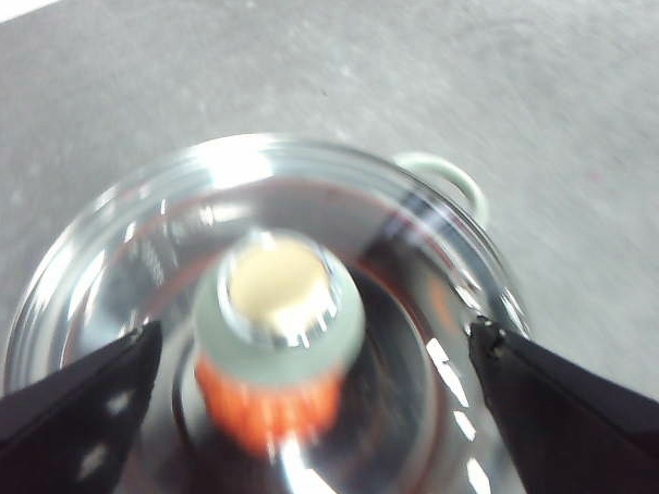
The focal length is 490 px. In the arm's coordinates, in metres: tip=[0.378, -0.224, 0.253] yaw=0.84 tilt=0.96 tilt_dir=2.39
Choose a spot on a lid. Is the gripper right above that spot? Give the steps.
Lid: at (413, 430)
Where the gripper would land: (307, 465)
Error right in the picture ~ 0.015 m
Error up in the picture ~ -0.032 m (measured in the arm's xy plane; from this camera angle, the point appears above the landing spot)
Picture right, in the arm's axes = (cos(yaw), sin(yaw)) = (cos(0.84), sin(0.84)) = (0.667, 0.745)
Picture up, in the arm's axes = (-sin(yaw), cos(yaw)) = (-0.745, 0.667)
Move = error right * picture right + error up * picture up = 0.015 * (0.667, 0.745) + (-0.032) * (-0.745, 0.667) = (0.034, -0.010) m
Target = tip + move = (0.378, -0.224) + (0.034, -0.010) = (0.412, -0.234) m
Length of the move = sqrt(0.034**2 + (-0.010)**2) = 0.035 m
Lined up (within 0.02 m)? 0.035 >= 0.02, so no
